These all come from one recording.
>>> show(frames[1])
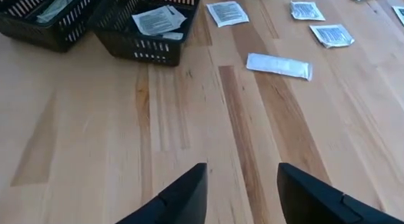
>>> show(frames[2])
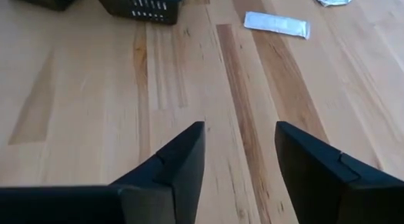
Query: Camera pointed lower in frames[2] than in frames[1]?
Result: yes
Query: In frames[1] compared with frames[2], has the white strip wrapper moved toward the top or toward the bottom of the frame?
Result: toward the bottom
